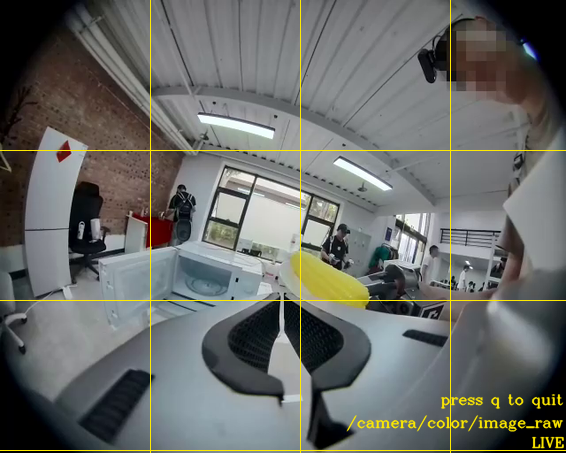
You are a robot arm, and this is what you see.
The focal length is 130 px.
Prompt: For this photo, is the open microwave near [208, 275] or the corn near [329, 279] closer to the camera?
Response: corn

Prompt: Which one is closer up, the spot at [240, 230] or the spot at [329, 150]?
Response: spot at [329, 150]

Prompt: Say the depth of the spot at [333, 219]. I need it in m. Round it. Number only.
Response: 4.0

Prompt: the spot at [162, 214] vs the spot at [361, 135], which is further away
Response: spot at [162, 214]

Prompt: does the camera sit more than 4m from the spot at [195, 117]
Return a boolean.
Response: False

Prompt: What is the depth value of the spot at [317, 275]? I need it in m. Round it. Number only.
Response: 0.2

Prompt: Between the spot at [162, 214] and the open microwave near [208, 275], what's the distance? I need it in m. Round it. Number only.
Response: 3.0

